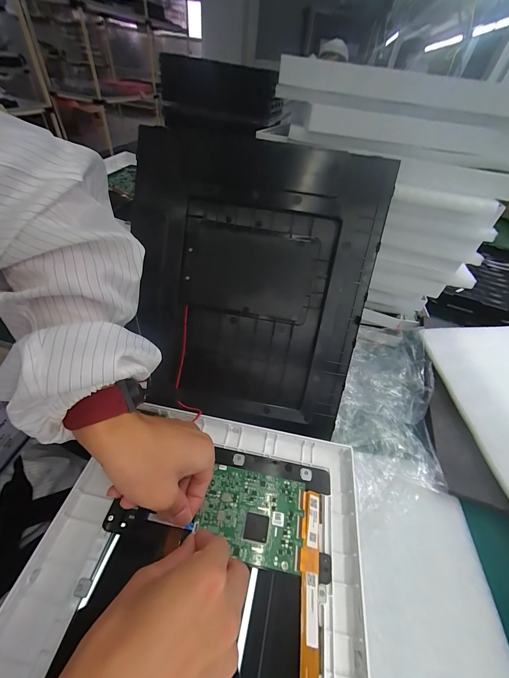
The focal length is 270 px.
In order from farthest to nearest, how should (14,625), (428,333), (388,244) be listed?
1. (428,333)
2. (388,244)
3. (14,625)

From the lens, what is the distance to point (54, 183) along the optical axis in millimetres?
176

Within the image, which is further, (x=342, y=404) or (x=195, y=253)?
(x=342, y=404)

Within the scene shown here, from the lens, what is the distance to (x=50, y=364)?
15.6 cm

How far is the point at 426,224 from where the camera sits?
273mm

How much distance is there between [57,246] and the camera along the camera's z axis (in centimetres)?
16.9

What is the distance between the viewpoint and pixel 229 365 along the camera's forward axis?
30.7cm

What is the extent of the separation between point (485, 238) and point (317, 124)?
197mm

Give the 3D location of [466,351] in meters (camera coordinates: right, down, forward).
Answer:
(0.285, 0.017, 0.368)

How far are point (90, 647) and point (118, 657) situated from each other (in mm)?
17

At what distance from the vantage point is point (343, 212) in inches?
10.11

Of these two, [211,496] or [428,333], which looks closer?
[211,496]

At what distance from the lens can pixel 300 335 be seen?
0.289m

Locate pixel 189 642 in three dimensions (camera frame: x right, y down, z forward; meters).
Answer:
(-0.033, 0.153, 0.138)

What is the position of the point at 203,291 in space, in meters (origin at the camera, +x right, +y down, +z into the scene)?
(-0.053, -0.049, 0.282)

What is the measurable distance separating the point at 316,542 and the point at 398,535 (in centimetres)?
8.0

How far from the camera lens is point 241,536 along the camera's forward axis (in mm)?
234

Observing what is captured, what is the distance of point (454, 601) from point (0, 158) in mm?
445

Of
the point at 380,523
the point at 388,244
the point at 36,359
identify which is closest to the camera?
the point at 36,359

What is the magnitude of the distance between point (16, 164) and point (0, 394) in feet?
0.453

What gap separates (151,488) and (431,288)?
1.159 feet

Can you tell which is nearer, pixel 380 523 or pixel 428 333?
pixel 380 523

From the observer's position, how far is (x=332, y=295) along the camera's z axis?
0.907 feet
